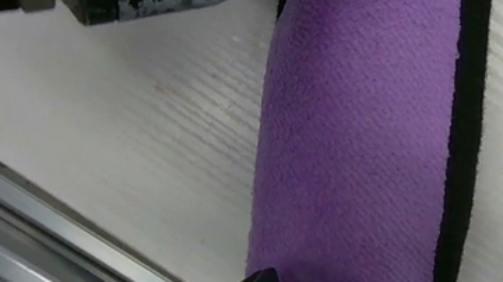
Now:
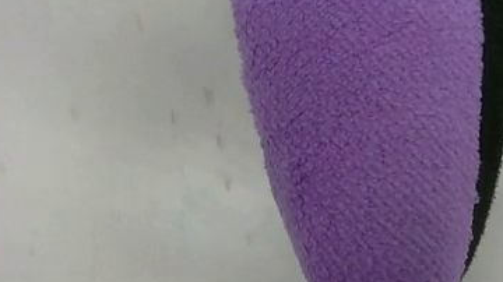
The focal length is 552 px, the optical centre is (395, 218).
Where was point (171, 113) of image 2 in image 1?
out of view
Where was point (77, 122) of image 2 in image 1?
out of view
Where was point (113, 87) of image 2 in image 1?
out of view
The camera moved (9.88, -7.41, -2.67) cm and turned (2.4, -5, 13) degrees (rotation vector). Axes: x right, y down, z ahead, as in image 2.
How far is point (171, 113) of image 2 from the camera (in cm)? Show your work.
In image 1: out of view, so can't triangulate
Depth ≈ 19.3 cm
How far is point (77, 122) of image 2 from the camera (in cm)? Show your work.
In image 1: out of view, so can't triangulate
Depth ≈ 19.5 cm
